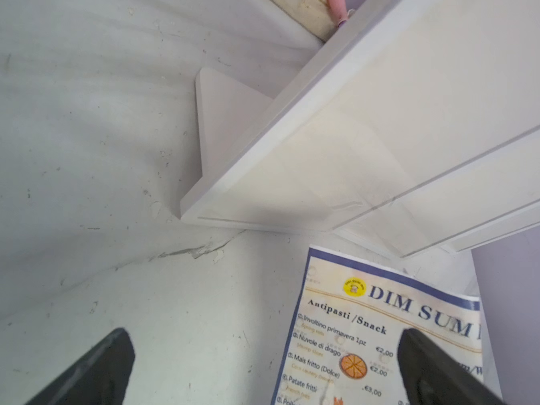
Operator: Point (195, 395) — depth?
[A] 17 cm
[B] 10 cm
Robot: A
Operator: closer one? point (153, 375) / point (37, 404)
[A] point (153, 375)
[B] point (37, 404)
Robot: B
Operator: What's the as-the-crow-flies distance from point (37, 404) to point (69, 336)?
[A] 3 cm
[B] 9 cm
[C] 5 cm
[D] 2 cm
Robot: B
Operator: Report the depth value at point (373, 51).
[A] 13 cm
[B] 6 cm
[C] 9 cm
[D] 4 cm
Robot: C
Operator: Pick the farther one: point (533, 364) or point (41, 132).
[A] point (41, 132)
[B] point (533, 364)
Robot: B
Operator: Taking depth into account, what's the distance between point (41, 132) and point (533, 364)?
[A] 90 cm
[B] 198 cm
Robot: A
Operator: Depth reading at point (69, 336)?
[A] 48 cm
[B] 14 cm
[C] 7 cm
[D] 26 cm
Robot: B
